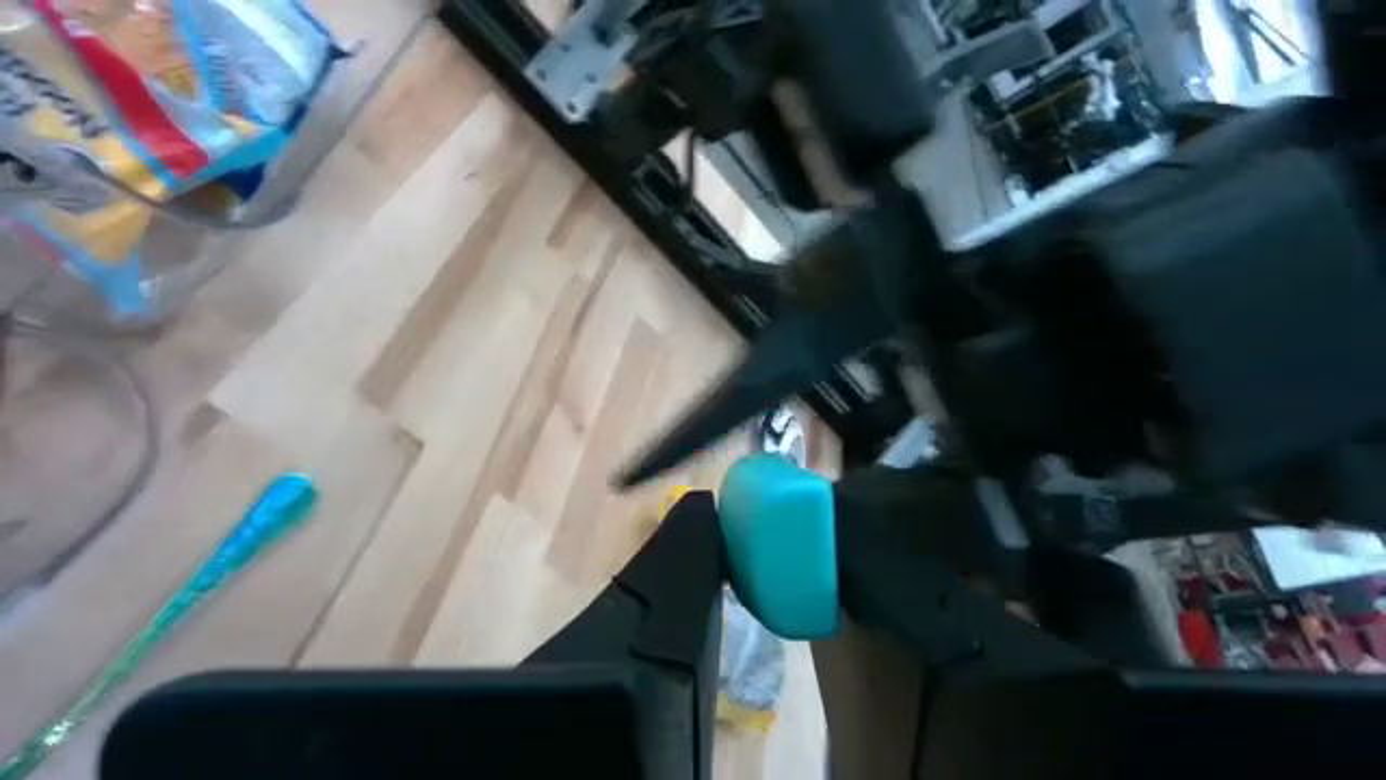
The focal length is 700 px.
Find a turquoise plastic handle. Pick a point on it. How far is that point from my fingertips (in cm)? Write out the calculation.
Where the fingertips would meet: at (764, 519), depth ≈ 11.0 cm
Turquoise plastic handle: at (776, 497), depth ≈ 8.1 cm
Ahead = object depth − fingertip depth = 8.1 − 11.0 = -2.9 cm
Right of the fingertips ≈ -0.1 cm
Down from the fingertips ≈ -0.8 cm
Straight-line distance = √(ahead² + right² + down²) = √((-2.9)² + (-0.1)² + (-0.8)²) = 3.0 cm
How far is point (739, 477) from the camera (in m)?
0.090
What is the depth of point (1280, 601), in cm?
374.8
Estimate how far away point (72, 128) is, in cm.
23.5
